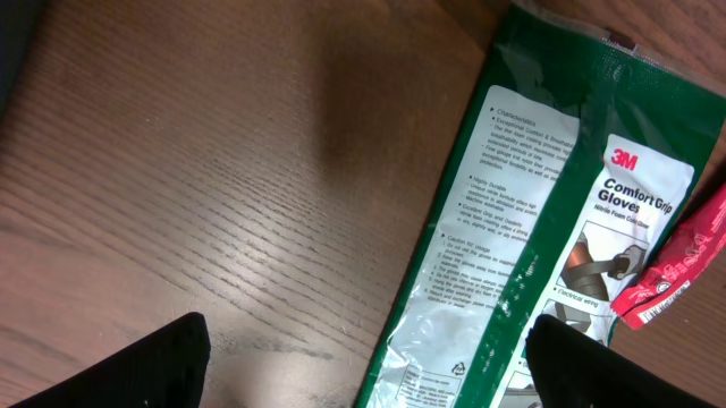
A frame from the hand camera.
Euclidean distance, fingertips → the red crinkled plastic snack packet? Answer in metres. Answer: approx. 0.211 m
